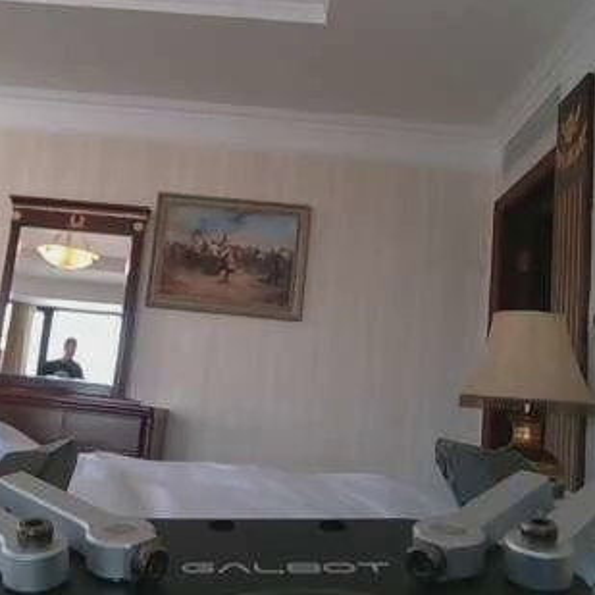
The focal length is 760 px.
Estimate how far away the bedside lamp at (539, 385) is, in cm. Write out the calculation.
Actual size ~ 33.0 cm
Edge pixels: (488, 350), (580, 413)
Size in pixels = sqrt((580 - 488)**2 + (413 - 350)**2) = 112 px
Depth = focal length * actual size / size in pixels = 760 * 33.0 / 112 = 223.9 cm
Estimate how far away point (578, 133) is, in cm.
277.6
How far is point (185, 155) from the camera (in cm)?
398.4
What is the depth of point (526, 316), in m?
2.438
